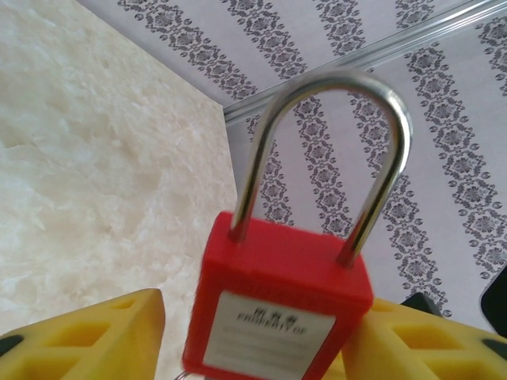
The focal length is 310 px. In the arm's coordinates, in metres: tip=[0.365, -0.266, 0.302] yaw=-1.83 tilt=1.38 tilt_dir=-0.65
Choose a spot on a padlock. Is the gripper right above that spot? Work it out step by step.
Padlock: pixel (281, 294)
Spot straight below the gripper: left of the image
Gap right in the image ≈ -0.021 m (measured parallel to the ground, though from here the point appears right of the landing spot)
Gap up in the image ≈ -0.007 m
Image right, in the arm's axes = (cos(yaw), sin(yaw)) = (cos(-1.83), sin(-1.83)) = (-0.256, -0.967)
Image up, in the arm's axes = (-sin(yaw), cos(yaw)) = (0.967, -0.256)
Move = gap right * image right + gap up * image up = -0.021 * (-0.256, -0.967) + (-0.007) * (0.967, -0.256) = (-0.001, 0.022) m
New position = tip + move = (0.365, -0.266) + (-0.001, 0.022) = (0.364, -0.244) m
Distance to move = sqrt((-0.001)^2 + 0.022^2) = 0.022 m
Lined up (within 0.02 m)? 0.022 >= 0.02, so no
